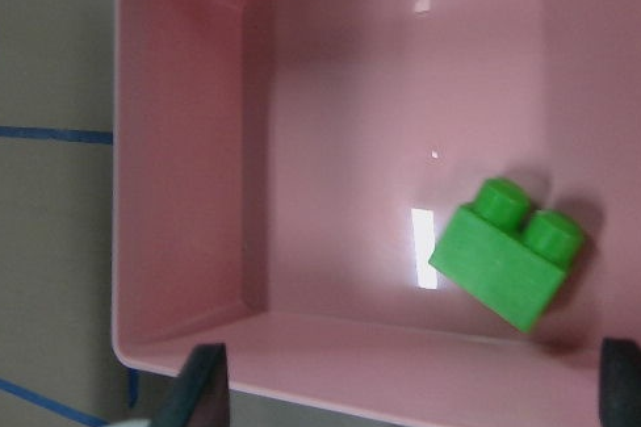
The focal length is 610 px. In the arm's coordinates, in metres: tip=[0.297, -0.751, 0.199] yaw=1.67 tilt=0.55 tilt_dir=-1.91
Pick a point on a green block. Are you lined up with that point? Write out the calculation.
Green block: at (510, 267)
Going straight down, the gripper lands at: (551, 280)
Offset right in the image ~ -0.021 m
Offset up in the image ~ 0.006 m
Image right, in the arm's axes = (cos(yaw), sin(yaw)) = (cos(1.67), sin(1.67)) = (-0.099, 0.995)
Image up, in the arm's axes = (-sin(yaw), cos(yaw)) = (-0.995, -0.099)
Move = offset right * image right + offset up * image up = -0.021 * (-0.099, 0.995) + 0.006 * (-0.995, -0.099) = (-0.004, -0.021) m
New position = tip + move = (0.297, -0.751) + (-0.004, -0.021) = (0.293, -0.772) m
Length of the move = sqrt((-0.004)**2 + (-0.021)**2) = 0.021 m
Lined up (within 0.02 m)? 0.021 >= 0.02, so no
